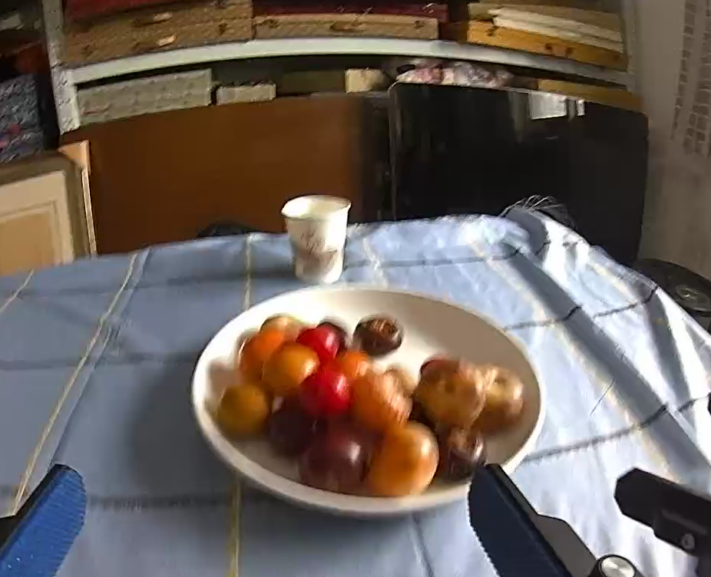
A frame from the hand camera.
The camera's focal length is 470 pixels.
How much farther the surface at (129, 78) is than the shallow round white ceramic bowl located at (462, 331) from the camera: 0.761 m.
The estimated depth of the white paper cup located at (318, 239) from the camera is 0.516 m.
The surface at (527, 522) lies at roughly 0.082 m from the camera.
Along the camera's viewing axis, the surface at (452, 110) is 1.258 m out.
The estimated depth of the surface at (474, 97) from the camera is 1.259 m.
